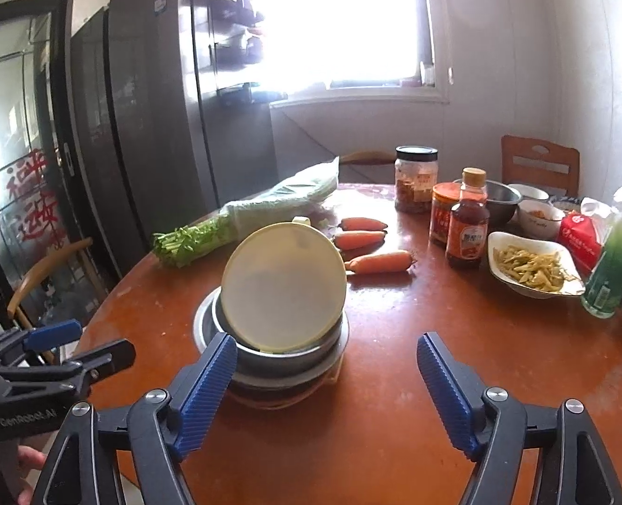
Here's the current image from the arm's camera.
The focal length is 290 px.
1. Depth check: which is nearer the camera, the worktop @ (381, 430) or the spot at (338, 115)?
the worktop @ (381, 430)
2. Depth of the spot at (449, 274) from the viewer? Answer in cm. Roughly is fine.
40 centimetres
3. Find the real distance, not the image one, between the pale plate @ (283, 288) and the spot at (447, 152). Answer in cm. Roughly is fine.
133 centimetres
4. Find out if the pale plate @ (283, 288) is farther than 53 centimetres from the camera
no
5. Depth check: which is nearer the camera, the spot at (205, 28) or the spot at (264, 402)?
the spot at (264, 402)
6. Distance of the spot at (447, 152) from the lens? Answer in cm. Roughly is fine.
126 centimetres
